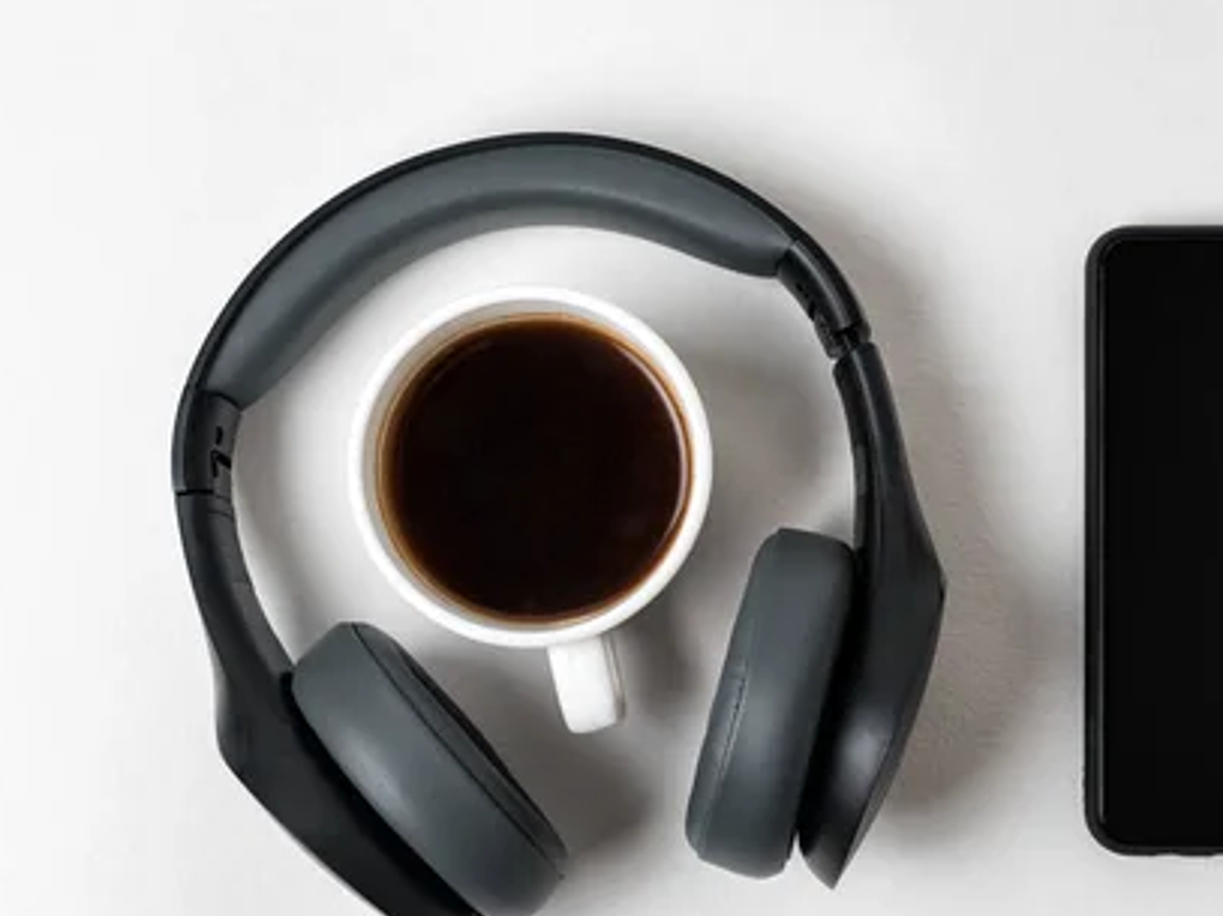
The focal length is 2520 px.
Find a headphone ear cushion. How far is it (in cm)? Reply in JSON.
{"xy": [770, 704], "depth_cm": 55.8}
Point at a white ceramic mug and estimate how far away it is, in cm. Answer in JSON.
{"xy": [575, 632], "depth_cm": 57.8}
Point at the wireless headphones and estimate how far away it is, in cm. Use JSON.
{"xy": [401, 725], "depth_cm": 56.5}
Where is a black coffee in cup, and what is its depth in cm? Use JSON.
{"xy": [533, 470], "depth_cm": 60.1}
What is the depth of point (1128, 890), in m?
0.637
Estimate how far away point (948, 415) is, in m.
0.634
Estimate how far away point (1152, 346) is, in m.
0.629
